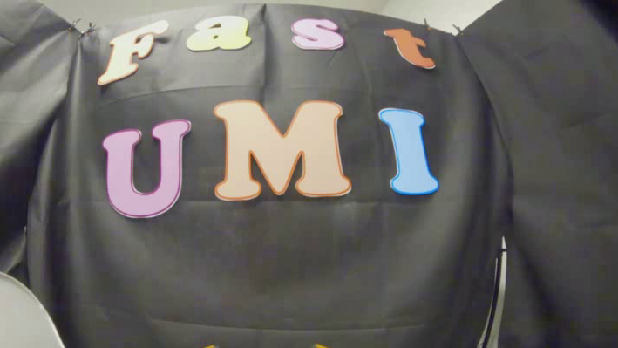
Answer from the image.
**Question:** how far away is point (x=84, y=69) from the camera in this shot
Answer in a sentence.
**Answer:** Seen from the camera, point (x=84, y=69) lies at a depth of 34 inches.

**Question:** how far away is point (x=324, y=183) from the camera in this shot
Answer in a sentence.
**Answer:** Seen from the camera, point (x=324, y=183) lies at a depth of 29 inches.

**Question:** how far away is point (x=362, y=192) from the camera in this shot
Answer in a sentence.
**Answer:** Seen from the camera, point (x=362, y=192) lies at a depth of 29 inches.

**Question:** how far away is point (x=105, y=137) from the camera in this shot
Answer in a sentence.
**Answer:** Seen from the camera, point (x=105, y=137) lies at a depth of 29 inches.

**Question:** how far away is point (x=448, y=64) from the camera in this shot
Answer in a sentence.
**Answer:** Seen from the camera, point (x=448, y=64) lies at a depth of 39 inches.

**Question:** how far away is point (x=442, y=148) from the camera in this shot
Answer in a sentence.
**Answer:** Seen from the camera, point (x=442, y=148) lies at a depth of 32 inches.

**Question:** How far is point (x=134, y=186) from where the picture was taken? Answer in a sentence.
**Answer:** Point (x=134, y=186) appears at a camera distance of 27 inches.

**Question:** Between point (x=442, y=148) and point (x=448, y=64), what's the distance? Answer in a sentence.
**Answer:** In the real scene, point (x=442, y=148) and point (x=448, y=64) are separated by 20 inches, point to point.

